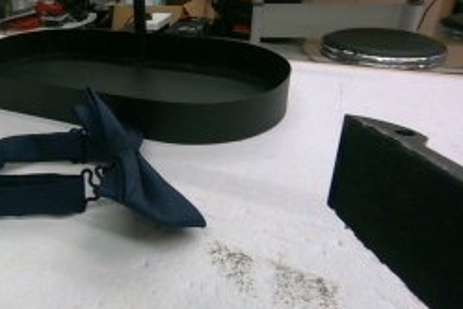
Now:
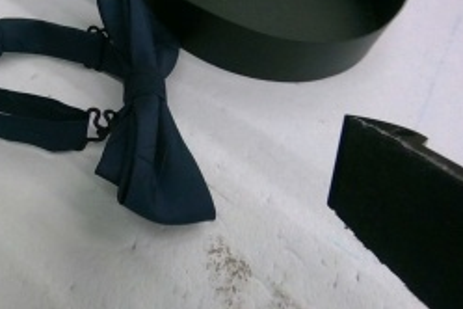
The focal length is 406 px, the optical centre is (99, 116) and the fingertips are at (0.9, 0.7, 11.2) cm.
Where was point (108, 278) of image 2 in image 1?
[131, 289]
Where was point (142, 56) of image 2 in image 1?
[114, 130]
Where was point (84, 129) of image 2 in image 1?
[82, 189]
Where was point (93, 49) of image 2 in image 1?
[76, 144]
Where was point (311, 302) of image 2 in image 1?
[309, 267]
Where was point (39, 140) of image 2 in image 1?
[46, 206]
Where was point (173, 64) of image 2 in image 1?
[141, 141]
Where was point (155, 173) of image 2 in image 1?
[145, 194]
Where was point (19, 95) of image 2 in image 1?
[24, 177]
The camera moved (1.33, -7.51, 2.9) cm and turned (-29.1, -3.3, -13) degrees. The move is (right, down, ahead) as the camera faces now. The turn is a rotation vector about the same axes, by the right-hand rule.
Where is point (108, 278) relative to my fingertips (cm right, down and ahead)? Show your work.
Same point in image 1: (131, 289)
Lens distortion: small
Without the rotation = (131, 289) rotated by (29.1, 3.3, 13) degrees = (137, 80)
Disparity in y = 80 - 278 = -198 px
Pixels from centre = 80 - 116 = -36 px
Depth = (focal length * move down - pixels from centre * move ahead) / disparity = (406 * (-7.51) - (-36) * 2.9) / (-198) = (-3049.06 - (-104.4)) / (-198) = -2944.66 / (-198) = 14.9 cm
Right of the camera = (x - centre x) * depth / focal length = (108 - 99) * 14.9 / 406 = 0.3 cm
Down from the camera = (y - centre y) * depth / focal length = (278 - 116) * 14.9 / 406 = 5.9 cm
From the fingertips = (right, down, depth) - fingertips = (0.3, 5.9, 14.9) - (0.9, 0.7, 11.2) = (-0.6, 5.2, 3.7) cm
If I closed now, would that point be between the fingertips? no
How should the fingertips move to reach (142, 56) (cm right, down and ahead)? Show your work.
Same point in image 1: (114, 130)
Lens distortion: small
Without the rotation = (114, 130) rotated by (29.1, 3.3, 13) degrees = (163, -84)
Disparity in y = -84 - 56 = -140 px
Pixels from centre = -84 - 116 = -200 px
Depth = (focal length * move down - pixels from centre * move ahead) / disparity = (406 * (-7.51) - (-200) * 2.9) / (-140) = (-3049.06 - (-580)) / (-140) = -2469.06 / (-140) = 17.6 cm
Right of the camera = (x - centre x) * depth / focal length = (142 - 99) * 17.6 / 406 = 1.9 cm
Down from the camera = (y - centre y) * depth / focal length = (56 - 116) * 17.6 / 406 = -2.6 cm
From the fingertips = (right, down, depth) - fingertips = (1.9, -2.6, 17.6) - (0.9, 0.7, 11.2) = (1.0, -3.3, 6.4) cm
If I closed now, would that point be between the fingertips? no
